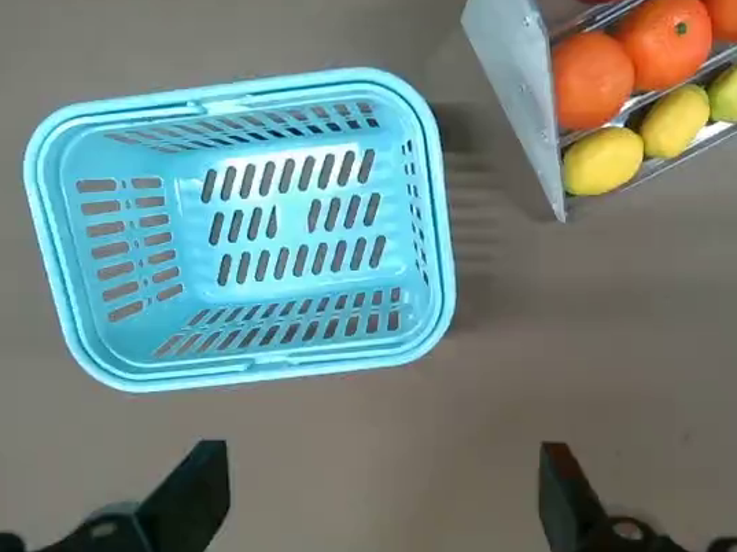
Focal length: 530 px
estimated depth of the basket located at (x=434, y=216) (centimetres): 41.5
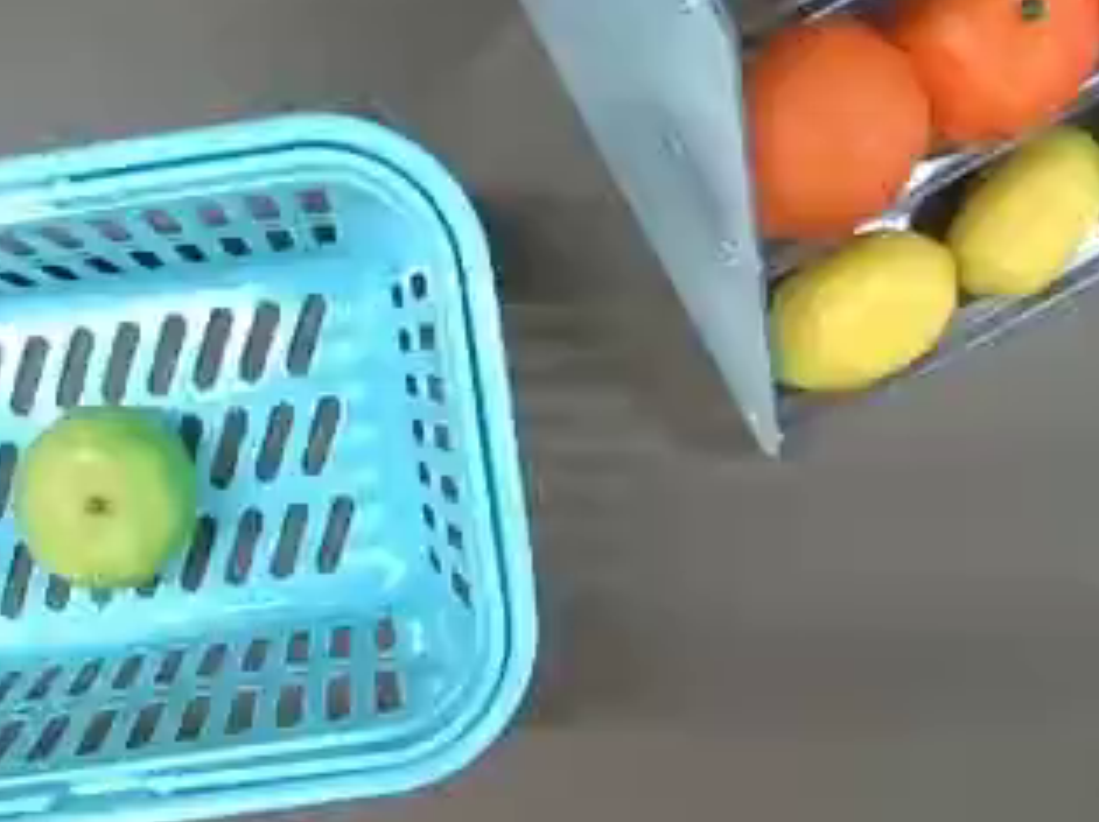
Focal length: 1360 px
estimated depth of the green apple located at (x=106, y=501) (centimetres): 57.7
